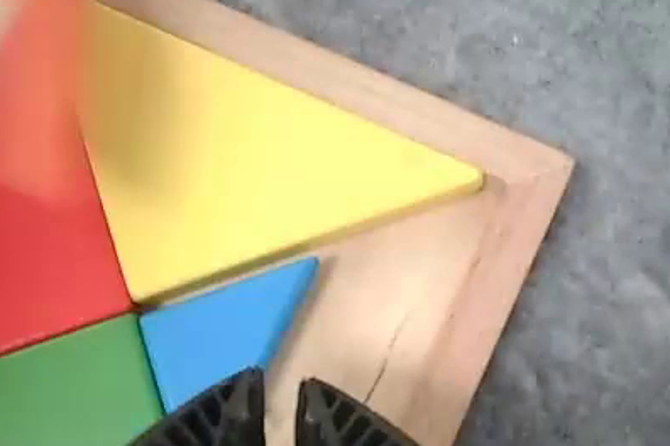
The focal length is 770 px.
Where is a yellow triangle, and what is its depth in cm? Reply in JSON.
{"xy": [237, 159], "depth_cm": 15.2}
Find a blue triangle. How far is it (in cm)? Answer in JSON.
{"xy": [210, 337], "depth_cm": 14.4}
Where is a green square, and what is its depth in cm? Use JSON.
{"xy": [51, 413], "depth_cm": 14.4}
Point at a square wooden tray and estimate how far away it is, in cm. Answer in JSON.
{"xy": [521, 218], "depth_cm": 14.7}
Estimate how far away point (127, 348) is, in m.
0.145
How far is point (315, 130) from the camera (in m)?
0.152
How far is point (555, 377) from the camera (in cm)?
14.4
